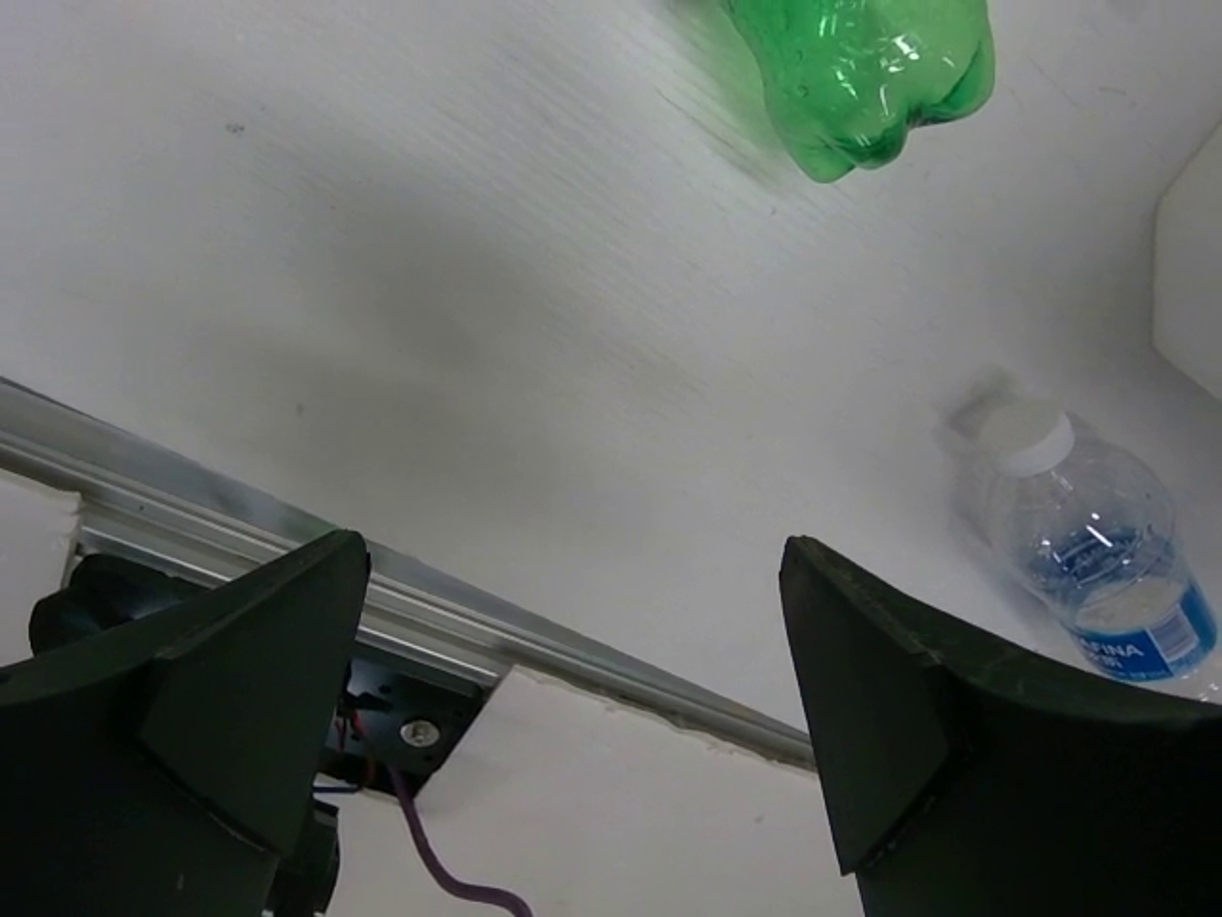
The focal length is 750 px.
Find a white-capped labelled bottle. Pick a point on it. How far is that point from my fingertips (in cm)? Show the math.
Where the fingertips would meet: pixel (569, 550), depth ≈ 14.9 cm
White-capped labelled bottle: pixel (1095, 570), depth ≈ 32.0 cm
Forward = object depth − fingertip depth = 32.0 − 14.9 = 17.1 cm
Right of the fingertips ≈ 22.1 cm
Down from the fingertips ≈ 2.8 cm
Straight-line distance = √(forward² + right² + down²) = √(17.1² + 22.1² + 2.8²) = 28.1 cm
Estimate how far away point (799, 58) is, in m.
0.202
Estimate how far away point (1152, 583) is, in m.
0.313
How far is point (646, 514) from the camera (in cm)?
34.3
